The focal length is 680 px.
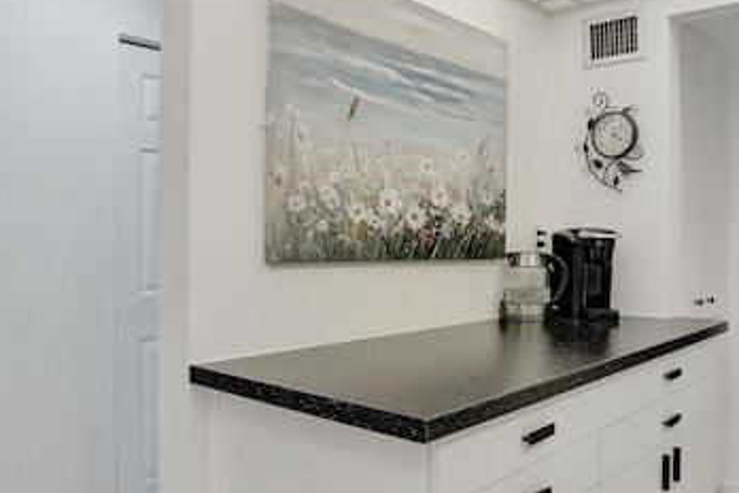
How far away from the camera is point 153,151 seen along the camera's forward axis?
9.83 feet

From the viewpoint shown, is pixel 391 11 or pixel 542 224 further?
pixel 542 224

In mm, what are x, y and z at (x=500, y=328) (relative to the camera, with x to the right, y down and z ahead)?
(461, 286, 2356)

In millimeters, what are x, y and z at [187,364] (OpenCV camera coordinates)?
(-424, 278, 1624)

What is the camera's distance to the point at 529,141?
9.04 ft

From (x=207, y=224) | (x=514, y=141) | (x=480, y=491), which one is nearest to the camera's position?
(x=480, y=491)

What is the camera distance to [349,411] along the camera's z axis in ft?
4.07

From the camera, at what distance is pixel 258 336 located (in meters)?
1.77

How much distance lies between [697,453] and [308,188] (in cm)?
159

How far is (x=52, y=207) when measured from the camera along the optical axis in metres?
2.67

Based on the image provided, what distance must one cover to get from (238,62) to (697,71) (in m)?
2.18

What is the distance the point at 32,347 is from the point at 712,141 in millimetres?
3014

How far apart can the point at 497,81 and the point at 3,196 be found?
186cm

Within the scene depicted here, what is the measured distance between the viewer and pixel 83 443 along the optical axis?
2.77m

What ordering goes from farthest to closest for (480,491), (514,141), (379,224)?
(514,141)
(379,224)
(480,491)

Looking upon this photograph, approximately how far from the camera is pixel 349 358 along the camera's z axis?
1733 millimetres

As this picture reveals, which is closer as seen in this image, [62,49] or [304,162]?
[304,162]

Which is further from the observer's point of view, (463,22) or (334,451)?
(463,22)

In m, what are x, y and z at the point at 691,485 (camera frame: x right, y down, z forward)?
(1.07, 0.79, 2.19)

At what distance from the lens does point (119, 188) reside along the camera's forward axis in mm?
2879

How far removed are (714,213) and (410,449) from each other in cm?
248

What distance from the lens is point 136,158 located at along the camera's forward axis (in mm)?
2923

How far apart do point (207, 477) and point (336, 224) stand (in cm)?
74
